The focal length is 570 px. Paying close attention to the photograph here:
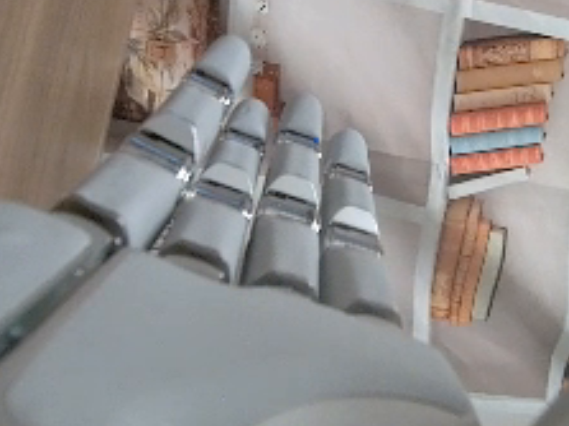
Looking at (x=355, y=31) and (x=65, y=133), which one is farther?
(x=355, y=31)

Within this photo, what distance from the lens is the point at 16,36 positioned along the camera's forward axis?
1.033 feet

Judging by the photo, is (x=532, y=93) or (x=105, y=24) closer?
(x=105, y=24)

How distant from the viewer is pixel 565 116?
52.0 cm

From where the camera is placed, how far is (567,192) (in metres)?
0.534

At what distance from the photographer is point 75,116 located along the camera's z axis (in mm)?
431

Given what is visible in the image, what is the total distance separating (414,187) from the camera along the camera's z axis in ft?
1.721

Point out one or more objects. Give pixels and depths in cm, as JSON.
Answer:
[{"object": "bookshelf backdrop", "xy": [557, 57], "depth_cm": 50.9}]

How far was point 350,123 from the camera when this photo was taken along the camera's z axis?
51.5cm

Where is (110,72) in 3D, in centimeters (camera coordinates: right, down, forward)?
(-13.8, -10.8, 47.7)

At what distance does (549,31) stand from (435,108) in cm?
13.2

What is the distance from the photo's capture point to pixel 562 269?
21.31 inches

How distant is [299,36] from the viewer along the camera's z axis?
0.504m

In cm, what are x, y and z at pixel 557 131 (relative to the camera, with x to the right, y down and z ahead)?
(27.1, -7.5, 52.4)

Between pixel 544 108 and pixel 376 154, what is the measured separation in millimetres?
174

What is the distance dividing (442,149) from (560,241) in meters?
0.149

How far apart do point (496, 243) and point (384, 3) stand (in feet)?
0.780
